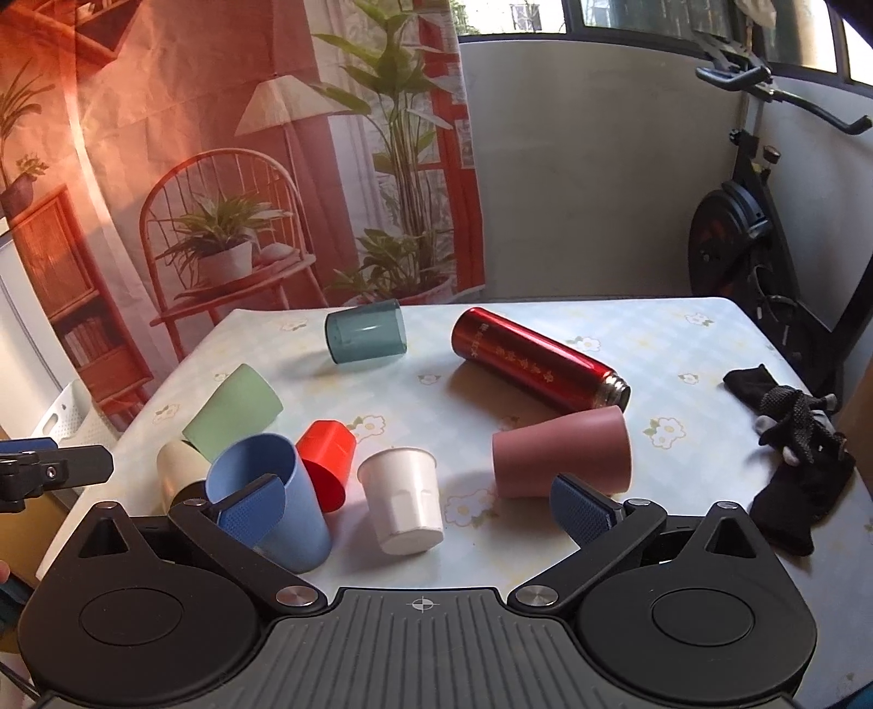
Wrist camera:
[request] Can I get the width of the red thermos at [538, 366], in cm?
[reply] 5.5 cm
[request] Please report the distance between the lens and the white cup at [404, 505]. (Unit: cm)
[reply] 27.6 cm
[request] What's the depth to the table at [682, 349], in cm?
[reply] 42.8 cm
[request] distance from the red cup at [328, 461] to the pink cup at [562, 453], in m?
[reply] 0.180 m
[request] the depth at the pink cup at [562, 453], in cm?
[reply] 27.9 cm
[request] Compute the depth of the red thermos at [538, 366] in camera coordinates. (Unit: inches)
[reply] 14.7 in
